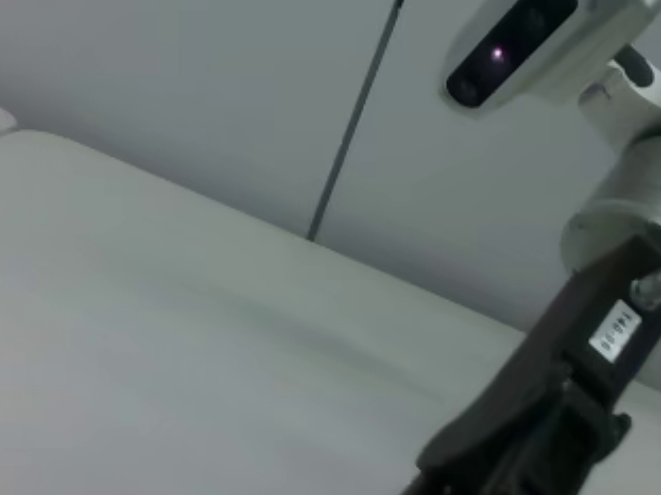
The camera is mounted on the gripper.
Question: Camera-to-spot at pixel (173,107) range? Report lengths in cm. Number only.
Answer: 83.0

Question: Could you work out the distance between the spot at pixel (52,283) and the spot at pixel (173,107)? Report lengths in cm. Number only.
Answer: 24.8

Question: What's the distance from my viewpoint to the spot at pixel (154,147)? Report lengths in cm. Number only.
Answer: 83.9

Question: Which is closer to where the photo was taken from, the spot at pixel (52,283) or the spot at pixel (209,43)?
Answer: spot at pixel (52,283)

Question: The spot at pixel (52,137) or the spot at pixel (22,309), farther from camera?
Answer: spot at pixel (52,137)

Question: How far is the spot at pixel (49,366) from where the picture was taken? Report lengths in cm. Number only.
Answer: 53.0

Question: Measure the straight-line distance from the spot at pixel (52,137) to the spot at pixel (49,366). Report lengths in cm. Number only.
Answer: 32.7

